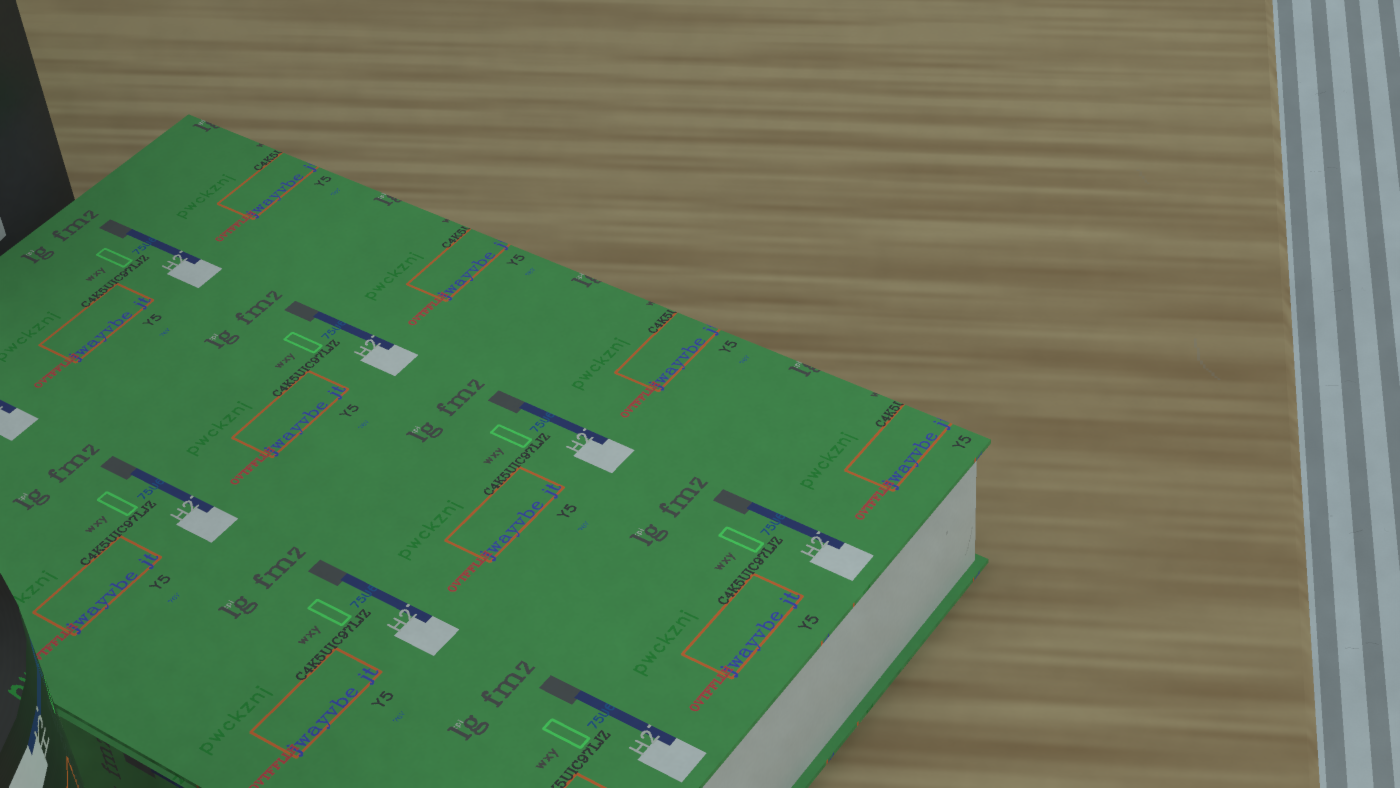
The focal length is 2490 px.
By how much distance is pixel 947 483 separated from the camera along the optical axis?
43.3 cm

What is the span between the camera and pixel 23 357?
0.473 metres

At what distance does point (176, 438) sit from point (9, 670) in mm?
159

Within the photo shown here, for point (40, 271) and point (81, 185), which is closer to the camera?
point (40, 271)

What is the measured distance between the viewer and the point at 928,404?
1.623ft

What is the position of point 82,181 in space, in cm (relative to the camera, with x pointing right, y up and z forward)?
(-14.1, 4.9, 56.7)

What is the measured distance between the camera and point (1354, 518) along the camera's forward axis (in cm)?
142.4

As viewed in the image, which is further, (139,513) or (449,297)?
(449,297)

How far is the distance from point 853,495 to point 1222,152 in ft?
0.533

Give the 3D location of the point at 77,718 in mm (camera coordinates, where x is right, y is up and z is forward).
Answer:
(-102, -53, 406)

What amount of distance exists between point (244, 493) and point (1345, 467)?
1112 millimetres

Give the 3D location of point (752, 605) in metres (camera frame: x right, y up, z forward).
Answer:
(0.009, -0.035, 0.414)

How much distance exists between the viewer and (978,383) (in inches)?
19.62

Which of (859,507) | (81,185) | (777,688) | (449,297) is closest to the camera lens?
(777,688)

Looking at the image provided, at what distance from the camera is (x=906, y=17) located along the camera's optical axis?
59.4 cm

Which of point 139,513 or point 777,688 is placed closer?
point 777,688

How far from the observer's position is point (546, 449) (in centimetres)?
44.5

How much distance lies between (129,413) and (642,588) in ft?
0.355

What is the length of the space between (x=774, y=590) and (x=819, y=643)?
0.046 ft

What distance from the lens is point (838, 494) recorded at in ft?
1.418

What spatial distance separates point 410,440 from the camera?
449mm

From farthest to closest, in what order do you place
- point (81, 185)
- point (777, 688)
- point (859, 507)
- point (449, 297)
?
1. point (81, 185)
2. point (449, 297)
3. point (859, 507)
4. point (777, 688)

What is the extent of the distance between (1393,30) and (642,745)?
1501 mm
